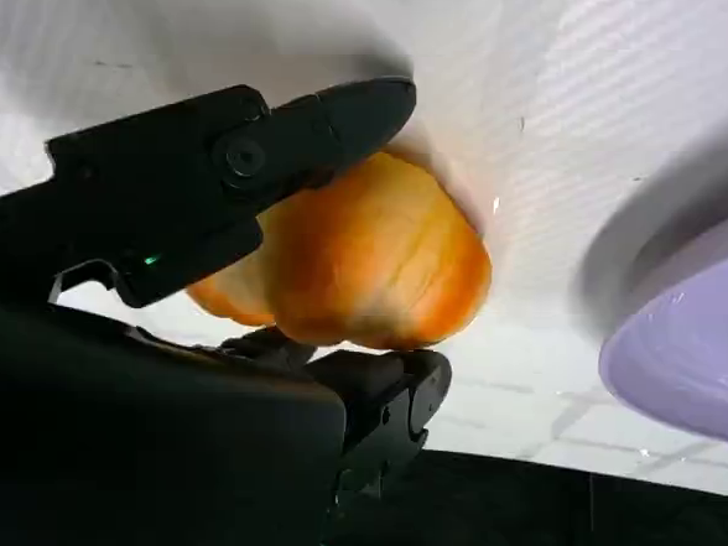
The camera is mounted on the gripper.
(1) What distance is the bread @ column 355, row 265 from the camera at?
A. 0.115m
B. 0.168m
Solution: A
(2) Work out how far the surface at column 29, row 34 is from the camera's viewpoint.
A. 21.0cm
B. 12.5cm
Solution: B
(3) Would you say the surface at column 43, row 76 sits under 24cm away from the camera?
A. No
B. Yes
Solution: B
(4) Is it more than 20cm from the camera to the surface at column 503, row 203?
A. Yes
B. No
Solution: B
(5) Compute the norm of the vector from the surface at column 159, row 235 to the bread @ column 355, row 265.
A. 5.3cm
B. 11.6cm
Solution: A
